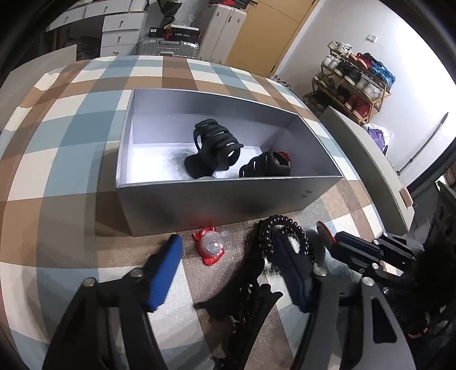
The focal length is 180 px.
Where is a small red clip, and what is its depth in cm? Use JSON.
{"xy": [209, 246], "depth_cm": 11.7}
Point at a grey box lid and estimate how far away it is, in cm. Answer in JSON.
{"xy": [368, 159], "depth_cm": 33.1}
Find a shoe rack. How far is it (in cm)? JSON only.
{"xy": [350, 82], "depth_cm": 91.8}
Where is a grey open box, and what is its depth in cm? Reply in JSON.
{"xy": [217, 199], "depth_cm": 10.0}
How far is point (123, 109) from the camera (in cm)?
17.7
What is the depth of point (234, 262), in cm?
13.0
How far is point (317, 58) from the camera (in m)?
1.35
